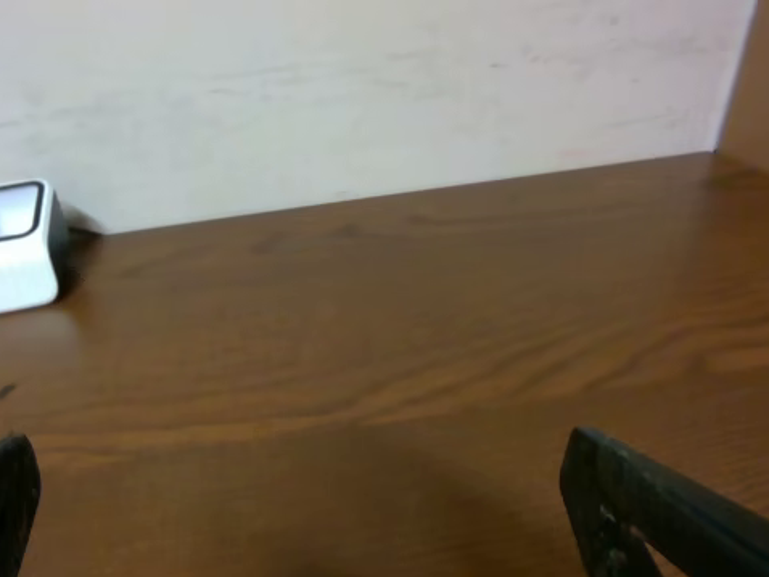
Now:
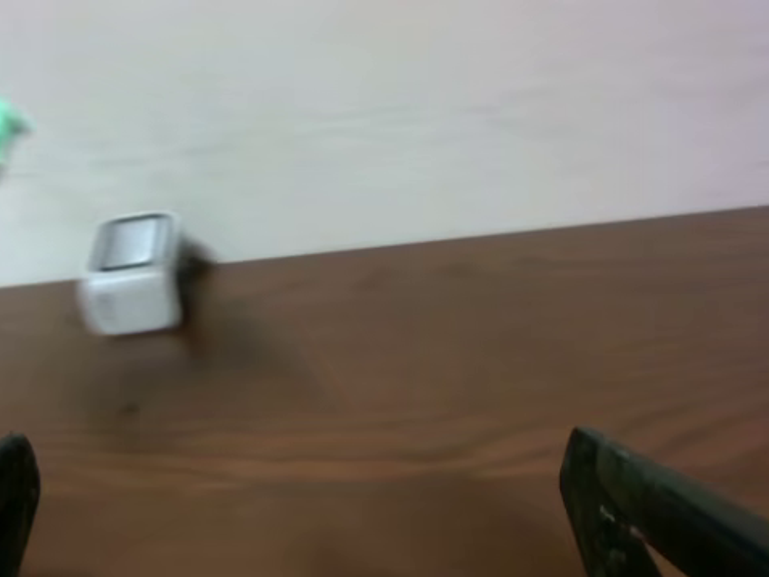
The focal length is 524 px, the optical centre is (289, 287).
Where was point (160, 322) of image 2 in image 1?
[41, 297]
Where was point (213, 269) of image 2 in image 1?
[98, 240]
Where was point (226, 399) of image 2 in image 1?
[114, 371]
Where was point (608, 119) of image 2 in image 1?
[478, 83]
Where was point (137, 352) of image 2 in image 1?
[17, 331]
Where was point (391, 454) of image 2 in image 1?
[280, 409]
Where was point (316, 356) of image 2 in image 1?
[207, 321]
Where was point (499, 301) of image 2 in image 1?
[383, 258]
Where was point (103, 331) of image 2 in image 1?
out of view
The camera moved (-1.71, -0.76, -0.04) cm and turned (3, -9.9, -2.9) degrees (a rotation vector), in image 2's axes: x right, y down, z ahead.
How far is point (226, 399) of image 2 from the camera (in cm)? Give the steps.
In image 1: (114, 371)
Lens distortion: small
With the camera's turn undone = (114, 371) rotated by (-3, 9.9, 2.9) degrees = (204, 389)
Disparity in x = 204 - 226 = -22 px
Pixels from centre = 204 - 289 = -85 px
Depth = (focal length × move right - pixels from centre × move ahead) / disparity = (524 × (-1.71) - (-85) × (-0.04)) / (-22) = (-896.04 - 3.4) / (-22) = -899.44 / (-22) = 40.9 cm
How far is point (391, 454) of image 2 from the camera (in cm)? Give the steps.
In image 1: (280, 409)
Lens distortion: small
With the camera's turn undone = (280, 409) rotated by (-3, 9.9, 2.9) degrees = (365, 442)
Disparity in x = 365 - 391 = -26 px
Pixels from centre = 365 - 289 = 76 px
Depth = (focal length × move right - pixels from centre × move ahead) / disparity = (524 × (-1.71) - 76 × (-0.04)) / (-26) = (-896.04 - (-3.04)) / (-26) = -893 / (-26) = 34.3 cm
